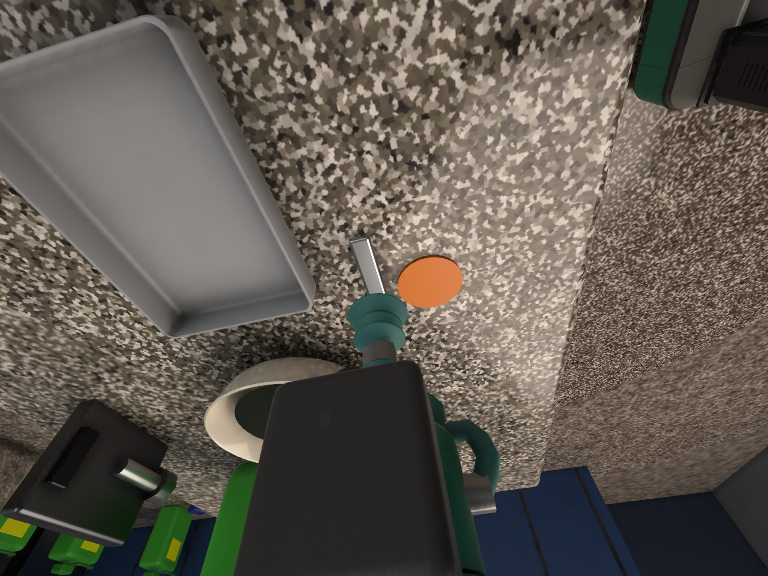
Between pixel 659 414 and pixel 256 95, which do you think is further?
pixel 659 414

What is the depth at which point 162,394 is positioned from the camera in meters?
0.396

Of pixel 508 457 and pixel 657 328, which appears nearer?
pixel 508 457

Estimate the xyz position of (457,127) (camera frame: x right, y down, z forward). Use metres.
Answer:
(0.049, -0.107, 0.215)

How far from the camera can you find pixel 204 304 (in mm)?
301

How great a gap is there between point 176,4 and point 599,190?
0.298 m

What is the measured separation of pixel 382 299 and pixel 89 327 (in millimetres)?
348

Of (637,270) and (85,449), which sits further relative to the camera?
(637,270)

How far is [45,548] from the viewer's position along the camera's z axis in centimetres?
277.8

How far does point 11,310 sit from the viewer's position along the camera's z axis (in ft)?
0.978

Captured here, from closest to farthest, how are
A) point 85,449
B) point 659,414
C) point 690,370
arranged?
point 85,449
point 690,370
point 659,414

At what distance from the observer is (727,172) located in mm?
1095

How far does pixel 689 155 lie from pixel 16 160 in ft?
5.023

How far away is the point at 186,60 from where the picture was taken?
0.162 m

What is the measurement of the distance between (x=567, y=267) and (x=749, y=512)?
4.632 metres

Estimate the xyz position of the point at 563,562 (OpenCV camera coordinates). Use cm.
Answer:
(129.2, 197.5, 232.1)

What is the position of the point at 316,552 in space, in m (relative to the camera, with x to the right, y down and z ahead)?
(-0.009, 0.037, 0.045)

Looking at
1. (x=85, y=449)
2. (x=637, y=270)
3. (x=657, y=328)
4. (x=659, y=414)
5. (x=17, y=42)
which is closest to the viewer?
(x=17, y=42)

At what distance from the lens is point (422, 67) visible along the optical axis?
0.633 ft

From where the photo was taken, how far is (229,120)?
0.193m

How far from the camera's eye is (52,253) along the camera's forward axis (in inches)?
10.31

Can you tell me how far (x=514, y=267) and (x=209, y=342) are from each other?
315mm

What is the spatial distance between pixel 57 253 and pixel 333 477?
1.107ft
